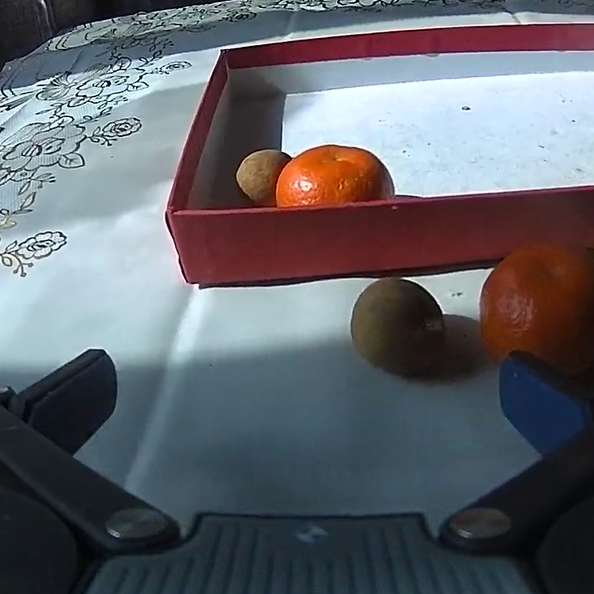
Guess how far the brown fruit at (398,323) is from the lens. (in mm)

Around 173 mm.

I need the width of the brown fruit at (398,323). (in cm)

Around 3.0 cm.

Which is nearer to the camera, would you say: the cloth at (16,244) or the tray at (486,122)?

The cloth.

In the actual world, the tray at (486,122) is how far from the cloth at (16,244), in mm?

Around 257 mm.

